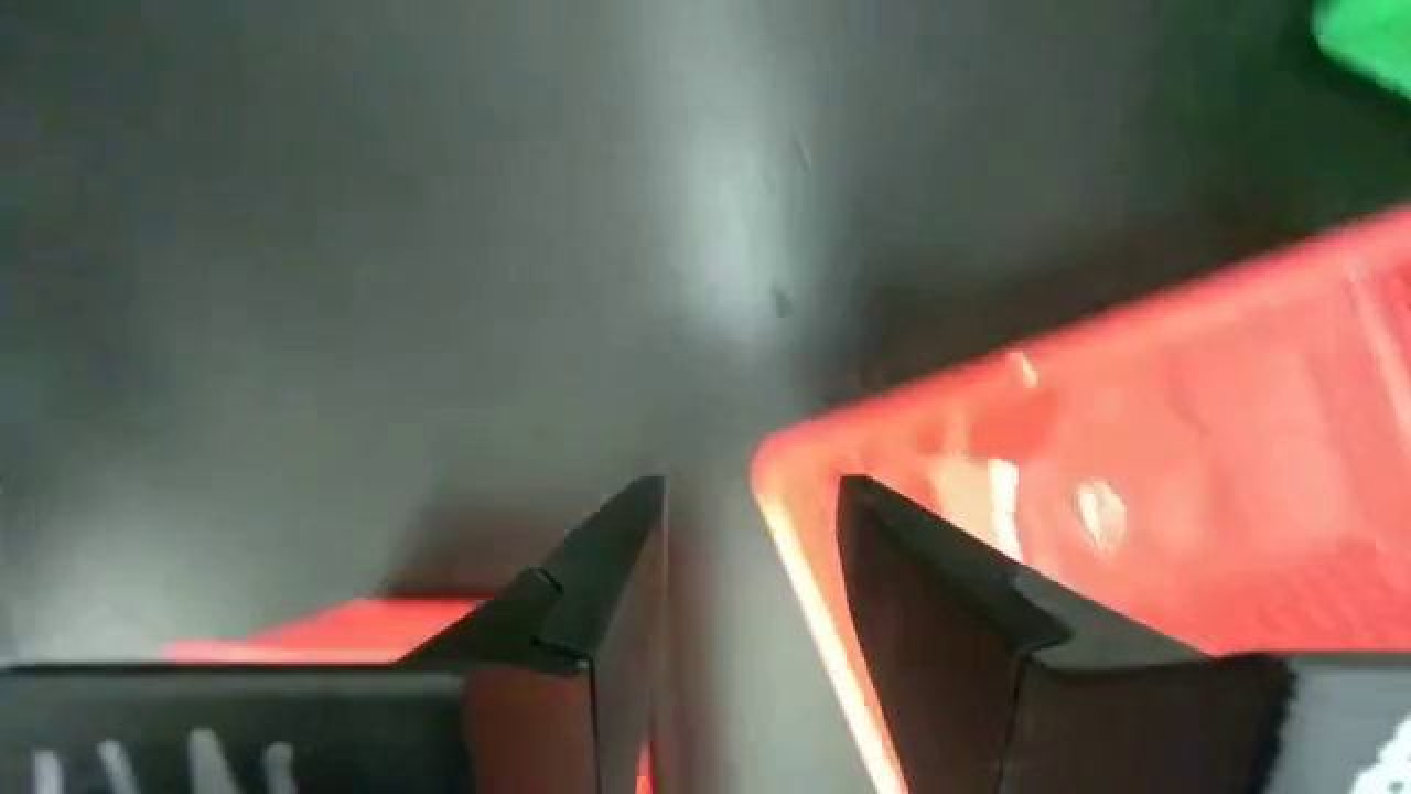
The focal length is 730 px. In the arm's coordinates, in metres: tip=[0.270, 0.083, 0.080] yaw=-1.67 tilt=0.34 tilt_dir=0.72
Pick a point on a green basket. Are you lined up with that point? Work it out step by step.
Green basket: at (1363, 47)
Going straight down, the gripper lands at: (826, 425)
Gap right in the picture ≈ 0.110 m
Gap up in the picture ≈ 0.085 m
Picture right, in the arm's axes = (cos(yaw), sin(yaw)) = (cos(-1.67), sin(-1.67)) = (-0.099, -0.995)
Picture up, in the arm's axes = (-sin(yaw), cos(yaw)) = (0.995, -0.099)
Move = gap right × picture right + gap up × picture up = 0.110 × (-0.099, -0.995) + 0.085 × (0.995, -0.099) = (0.074, -0.118) m
Goal = tip + move = (0.270, 0.083) + (0.074, -0.118) = (0.344, -0.035) m
Distance to move = √(0.074² + (-0.118)²) = 0.139 m
Lined up (within 0.02 m)? 0.139 ≥ 0.02, so no
